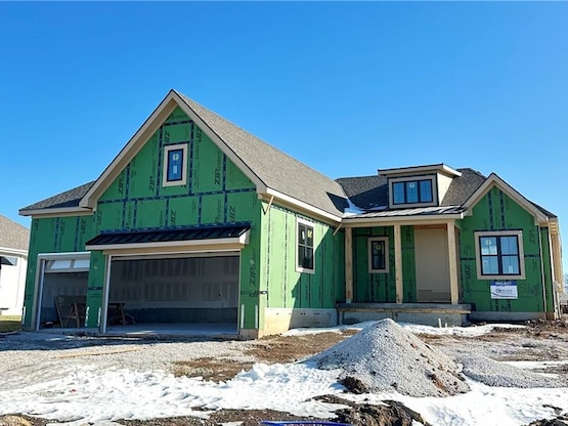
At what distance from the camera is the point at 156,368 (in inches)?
350

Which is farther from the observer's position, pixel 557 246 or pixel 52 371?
pixel 557 246

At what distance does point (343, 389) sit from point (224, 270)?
52.3 feet

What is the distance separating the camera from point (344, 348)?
27.5 ft

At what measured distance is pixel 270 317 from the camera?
14.3m

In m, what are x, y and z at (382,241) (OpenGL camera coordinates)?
(3.81, -1.09, -19.86)

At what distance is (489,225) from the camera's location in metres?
18.2

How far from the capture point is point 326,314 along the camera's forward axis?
57.7ft

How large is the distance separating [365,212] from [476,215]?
4141mm

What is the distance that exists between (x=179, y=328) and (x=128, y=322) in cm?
488

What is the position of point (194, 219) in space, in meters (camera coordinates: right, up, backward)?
(-2.65, -0.20, -15.32)

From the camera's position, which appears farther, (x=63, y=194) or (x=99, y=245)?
(x=63, y=194)

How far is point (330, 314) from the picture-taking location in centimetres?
1783

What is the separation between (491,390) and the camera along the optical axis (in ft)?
23.0

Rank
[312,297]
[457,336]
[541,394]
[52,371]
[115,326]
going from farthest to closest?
[115,326], [312,297], [457,336], [52,371], [541,394]

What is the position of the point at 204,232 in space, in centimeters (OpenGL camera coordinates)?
(-226, -56, -1457)

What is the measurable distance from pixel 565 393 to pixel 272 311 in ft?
28.6

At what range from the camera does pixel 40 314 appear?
1774cm

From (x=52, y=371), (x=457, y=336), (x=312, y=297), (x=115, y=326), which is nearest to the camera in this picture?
(x=52, y=371)

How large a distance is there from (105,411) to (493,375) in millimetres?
5538

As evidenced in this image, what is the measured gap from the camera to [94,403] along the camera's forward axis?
20.6 ft

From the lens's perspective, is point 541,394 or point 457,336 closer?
point 541,394

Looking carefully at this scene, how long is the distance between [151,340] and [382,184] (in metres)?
12.9
